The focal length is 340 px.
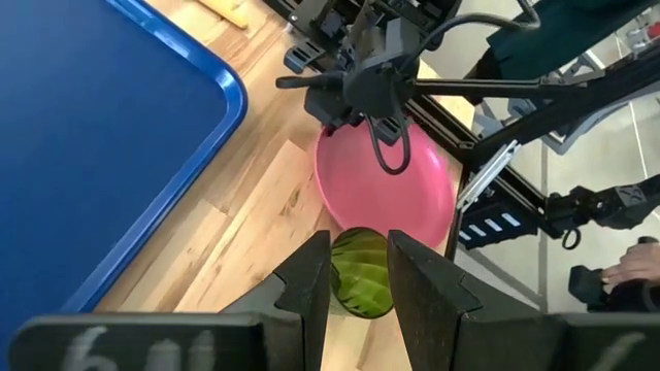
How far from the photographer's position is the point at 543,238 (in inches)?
93.21

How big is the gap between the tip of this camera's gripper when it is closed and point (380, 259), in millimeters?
265

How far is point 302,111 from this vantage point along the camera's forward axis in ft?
1.685

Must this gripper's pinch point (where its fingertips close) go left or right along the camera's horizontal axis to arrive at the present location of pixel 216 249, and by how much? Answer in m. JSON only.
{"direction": "left", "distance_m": 0.142}

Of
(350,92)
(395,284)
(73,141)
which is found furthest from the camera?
(73,141)

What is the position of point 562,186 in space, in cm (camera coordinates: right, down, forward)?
(169.8, -1.9, 244.4)

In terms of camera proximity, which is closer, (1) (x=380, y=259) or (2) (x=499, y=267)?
(1) (x=380, y=259)

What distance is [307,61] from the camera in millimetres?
429

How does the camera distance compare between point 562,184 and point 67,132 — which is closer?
point 67,132

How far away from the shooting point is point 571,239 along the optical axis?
0.772m

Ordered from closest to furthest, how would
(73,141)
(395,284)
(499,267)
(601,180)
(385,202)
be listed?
(395,284) → (73,141) → (385,202) → (499,267) → (601,180)

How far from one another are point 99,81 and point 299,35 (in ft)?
1.041

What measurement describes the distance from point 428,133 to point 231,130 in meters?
0.388

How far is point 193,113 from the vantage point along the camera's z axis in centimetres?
42.2

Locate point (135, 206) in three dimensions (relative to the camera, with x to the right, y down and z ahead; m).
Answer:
(-0.208, 0.019, 0.351)

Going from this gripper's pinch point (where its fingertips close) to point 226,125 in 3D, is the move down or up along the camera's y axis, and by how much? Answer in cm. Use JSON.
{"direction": "up", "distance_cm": 10.0}

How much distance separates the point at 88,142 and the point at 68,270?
13.3 cm

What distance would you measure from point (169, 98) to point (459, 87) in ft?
1.427

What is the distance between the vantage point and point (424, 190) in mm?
574

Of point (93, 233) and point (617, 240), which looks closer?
point (93, 233)

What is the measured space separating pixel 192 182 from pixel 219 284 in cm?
11.7

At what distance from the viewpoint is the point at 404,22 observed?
12.08 inches

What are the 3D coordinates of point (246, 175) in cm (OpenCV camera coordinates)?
(-11.0, -1.7, 42.9)

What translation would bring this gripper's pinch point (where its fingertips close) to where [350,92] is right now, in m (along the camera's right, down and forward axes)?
(0.007, -0.111, 0.209)

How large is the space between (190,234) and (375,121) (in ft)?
0.832

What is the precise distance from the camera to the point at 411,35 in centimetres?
30.4

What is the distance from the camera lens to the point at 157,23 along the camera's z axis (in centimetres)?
42.5
